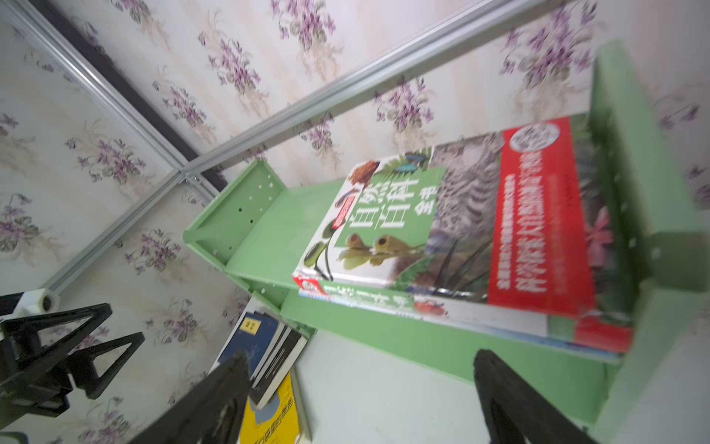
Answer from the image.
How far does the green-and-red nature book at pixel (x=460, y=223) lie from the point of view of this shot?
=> around 19.4 cm
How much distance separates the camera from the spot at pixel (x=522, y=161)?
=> around 20.7 cm
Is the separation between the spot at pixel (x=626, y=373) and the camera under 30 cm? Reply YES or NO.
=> YES
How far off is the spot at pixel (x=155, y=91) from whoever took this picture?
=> around 65.8 cm
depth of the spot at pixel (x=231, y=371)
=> around 8.8 cm
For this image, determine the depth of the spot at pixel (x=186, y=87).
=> around 62.4 cm
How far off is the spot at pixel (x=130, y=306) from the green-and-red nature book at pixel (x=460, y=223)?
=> around 80.7 cm
